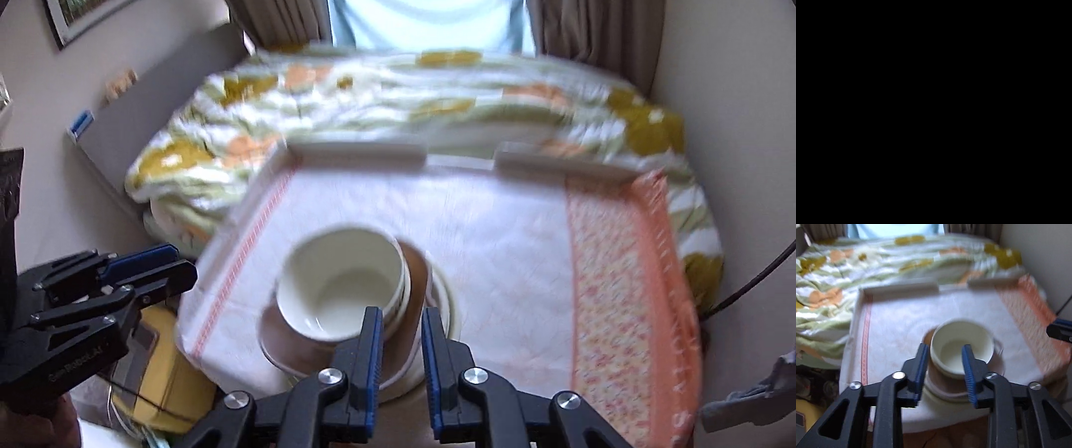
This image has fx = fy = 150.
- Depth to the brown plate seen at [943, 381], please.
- About 248 millimetres.
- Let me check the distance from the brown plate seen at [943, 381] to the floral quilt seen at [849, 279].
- About 846 millimetres.
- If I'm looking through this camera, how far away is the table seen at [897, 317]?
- About 401 millimetres.
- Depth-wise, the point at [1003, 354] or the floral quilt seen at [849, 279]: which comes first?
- The point at [1003, 354].
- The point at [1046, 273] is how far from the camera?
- About 771 millimetres.
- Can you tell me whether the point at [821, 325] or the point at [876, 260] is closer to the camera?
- The point at [821, 325].
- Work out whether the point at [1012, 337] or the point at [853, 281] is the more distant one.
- The point at [853, 281].
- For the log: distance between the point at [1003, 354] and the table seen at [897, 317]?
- About 301 millimetres.
